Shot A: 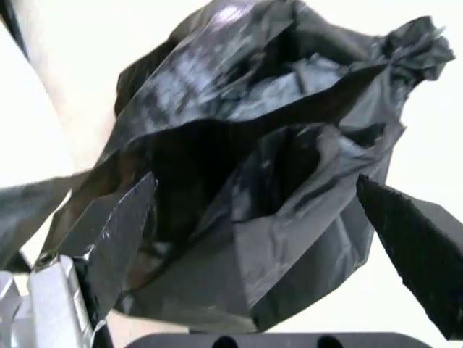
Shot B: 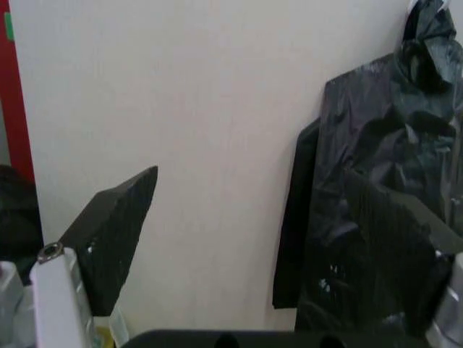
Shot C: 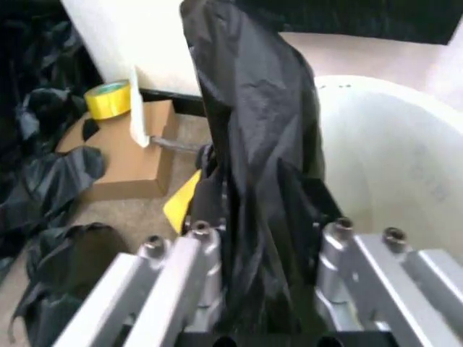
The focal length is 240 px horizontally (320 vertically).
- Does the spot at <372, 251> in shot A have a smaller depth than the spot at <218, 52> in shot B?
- Yes.
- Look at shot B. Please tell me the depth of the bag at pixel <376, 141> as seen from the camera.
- 32.2 cm.
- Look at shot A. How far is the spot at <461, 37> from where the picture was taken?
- 27.7 cm.
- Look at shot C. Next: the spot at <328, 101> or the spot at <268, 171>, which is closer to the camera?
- The spot at <268, 171>.
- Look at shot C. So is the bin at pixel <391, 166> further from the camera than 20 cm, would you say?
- Yes.
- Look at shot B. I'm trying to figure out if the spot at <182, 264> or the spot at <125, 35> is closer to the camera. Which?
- The spot at <125, 35>.
